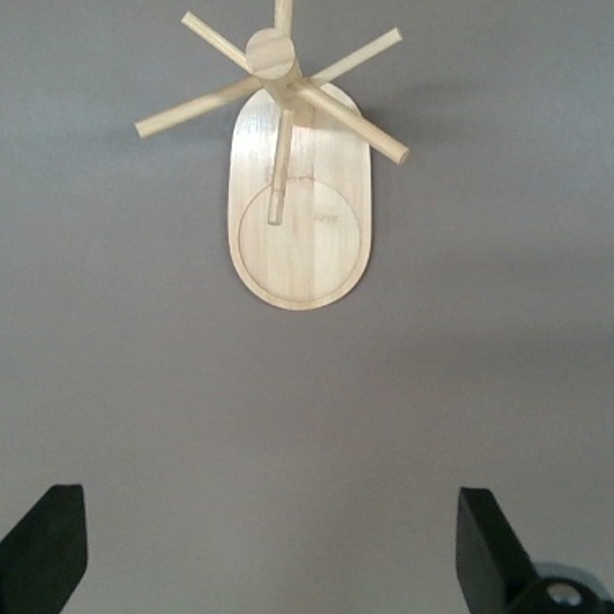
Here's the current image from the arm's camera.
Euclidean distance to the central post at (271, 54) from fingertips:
233 millimetres.
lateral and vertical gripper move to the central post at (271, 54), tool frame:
Left: 9 millimetres / up: 164 millimetres.
